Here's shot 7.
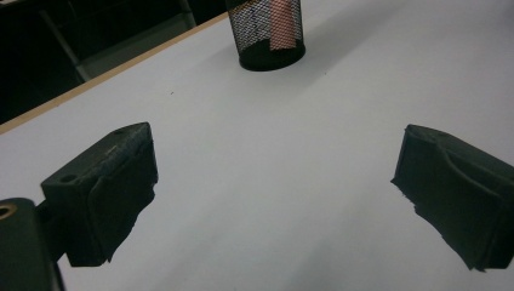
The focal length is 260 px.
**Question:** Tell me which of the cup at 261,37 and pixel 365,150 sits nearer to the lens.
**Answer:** pixel 365,150

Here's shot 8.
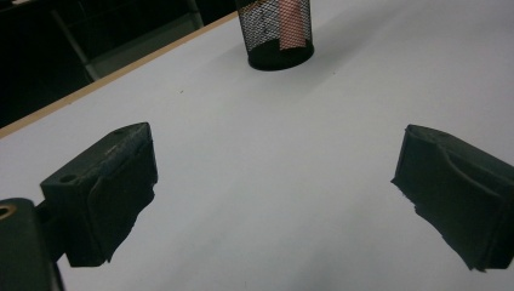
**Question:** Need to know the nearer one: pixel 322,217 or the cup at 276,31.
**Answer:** pixel 322,217

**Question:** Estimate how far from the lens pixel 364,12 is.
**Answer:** 38.9 cm

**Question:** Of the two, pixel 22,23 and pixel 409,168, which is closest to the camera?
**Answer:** pixel 409,168

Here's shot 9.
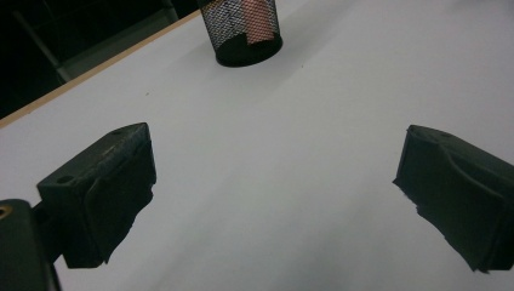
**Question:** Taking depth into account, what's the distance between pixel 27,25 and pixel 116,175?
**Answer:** 164.6 cm

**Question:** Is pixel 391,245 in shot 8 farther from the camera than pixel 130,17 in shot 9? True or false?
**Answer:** false

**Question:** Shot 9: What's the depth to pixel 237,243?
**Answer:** 14.8 cm

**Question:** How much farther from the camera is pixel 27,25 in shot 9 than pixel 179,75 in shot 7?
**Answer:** 87.4 cm

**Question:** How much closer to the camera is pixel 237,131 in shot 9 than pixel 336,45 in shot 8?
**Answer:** 10.8 cm

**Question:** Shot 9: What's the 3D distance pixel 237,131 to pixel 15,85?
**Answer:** 159.5 cm

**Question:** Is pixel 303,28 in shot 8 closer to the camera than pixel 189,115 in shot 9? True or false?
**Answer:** false

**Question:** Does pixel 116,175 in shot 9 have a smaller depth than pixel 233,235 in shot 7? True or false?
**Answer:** true

